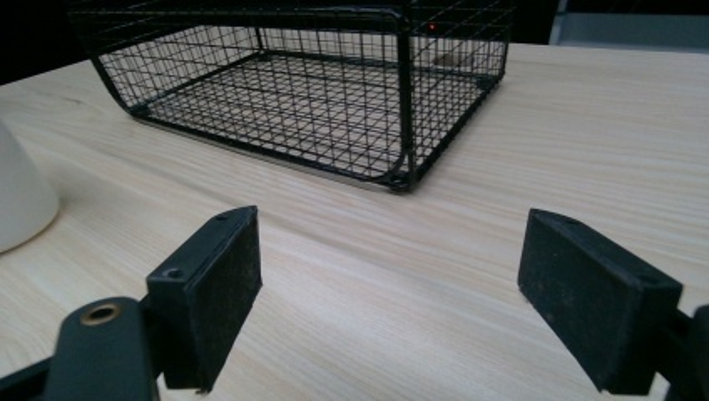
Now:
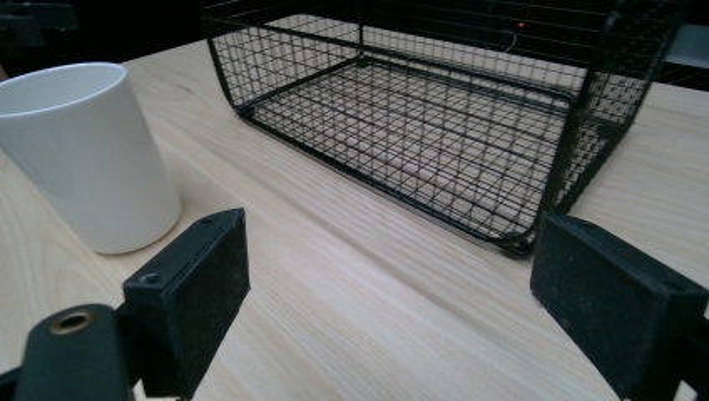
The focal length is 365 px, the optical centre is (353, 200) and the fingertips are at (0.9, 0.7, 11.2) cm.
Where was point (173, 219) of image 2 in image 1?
[48, 218]
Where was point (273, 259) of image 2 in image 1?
[160, 234]
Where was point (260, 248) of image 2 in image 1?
[148, 226]
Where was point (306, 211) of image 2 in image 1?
[199, 188]
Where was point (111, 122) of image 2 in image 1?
out of view
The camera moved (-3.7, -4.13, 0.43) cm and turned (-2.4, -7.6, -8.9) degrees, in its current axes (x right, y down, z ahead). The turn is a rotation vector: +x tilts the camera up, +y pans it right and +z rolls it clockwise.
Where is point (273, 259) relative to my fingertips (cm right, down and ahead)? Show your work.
Same point in image 1: (160, 234)
Lens distortion: small
With the camera's turn undone = (160, 234) rotated by (2.4, 7.6, 8.9) degrees = (217, 192)
Shift in y = 192 - 259 = -67 px
Pixels from centre = 192 - 200 = -8 px
Depth = (focal length * move down - pixels from centre * move ahead) / shift = (365 * (-4.13) - (-8) * 0.43) / (-67) = (-1507.45 - (-3.44)) / (-67) = -1504.01 / (-67) = 22.4 cm
Right of the camera = (x - centre x) * depth / focal length = (273 - 353) * 22.4 / 365 = -4.9 cm
Down from the camera = (y - centre y) * depth / focal length = (259 - 200) * 22.4 / 365 = 3.6 cm
From the fingertips = (right, down, depth) - fingertips = (-4.9, 3.6, 22.4) - (0.9, 0.7, 11.2) = (-5.8, 2.9, 11.2) cm
Between the fingers? no
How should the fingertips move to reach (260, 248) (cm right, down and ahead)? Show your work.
Same point in image 1: (148, 226)
Lens distortion: small
With the camera's turn undone = (148, 226) rotated by (2.4, 7.6, 8.9) degrees = (207, 183)
Shift in y = 183 - 248 = -65 px
Pixels from centre = 183 - 200 = -17 px
Depth = (focal length * move down - pixels from centre * move ahead) / shift = (365 * (-4.13) - (-17) * 0.43) / (-65) = (-1507.45 - (-7.31)) / (-65) = -1500.14 / (-65) = 23.1 cm
Right of the camera = (x - centre x) * depth / focal length = (260 - 353) * 23.1 / 365 = -5.9 cm
Down from the camera = (y - centre y) * depth / focal length = (248 - 200) * 23.1 / 365 = 3.0 cm
From the fingertips = (right, down, depth) - fingertips = (-5.9, 3.0, 23.1) - (0.9, 0.7, 11.2) = (-6.8, 2.3, 11.9) cm
Between the fingers? no
